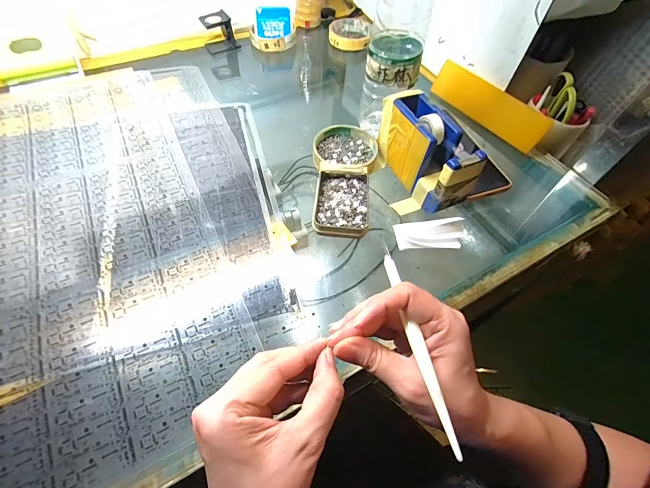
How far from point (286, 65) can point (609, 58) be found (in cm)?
51.6

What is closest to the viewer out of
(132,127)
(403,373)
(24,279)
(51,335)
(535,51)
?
(403,373)

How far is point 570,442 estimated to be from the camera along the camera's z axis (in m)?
0.251

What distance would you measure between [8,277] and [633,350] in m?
1.786

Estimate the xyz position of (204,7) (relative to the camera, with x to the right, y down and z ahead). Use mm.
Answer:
(-226, -446, 618)

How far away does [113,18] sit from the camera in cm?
55.5

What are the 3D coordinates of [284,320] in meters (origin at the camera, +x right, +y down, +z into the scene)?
(-0.038, 0.071, 0.302)

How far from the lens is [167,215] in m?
0.362

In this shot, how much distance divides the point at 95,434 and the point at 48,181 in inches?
11.77

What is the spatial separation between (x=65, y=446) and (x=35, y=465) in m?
0.021

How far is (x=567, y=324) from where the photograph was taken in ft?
4.359

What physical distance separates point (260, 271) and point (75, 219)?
21.7 centimetres

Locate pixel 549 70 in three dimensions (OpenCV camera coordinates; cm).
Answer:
(32.1, -24.8, 47.0)

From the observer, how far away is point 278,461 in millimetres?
173

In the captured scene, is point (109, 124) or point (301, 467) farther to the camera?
point (109, 124)

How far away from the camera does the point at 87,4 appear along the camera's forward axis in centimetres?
52.7

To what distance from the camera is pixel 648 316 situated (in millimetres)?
1140

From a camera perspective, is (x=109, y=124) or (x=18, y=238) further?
(x=109, y=124)

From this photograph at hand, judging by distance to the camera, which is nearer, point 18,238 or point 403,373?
point 403,373

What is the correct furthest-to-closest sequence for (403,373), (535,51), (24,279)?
(535,51) → (24,279) → (403,373)

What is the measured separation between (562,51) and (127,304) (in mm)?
673

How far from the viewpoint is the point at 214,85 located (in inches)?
25.08

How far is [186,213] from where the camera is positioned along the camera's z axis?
36.6cm
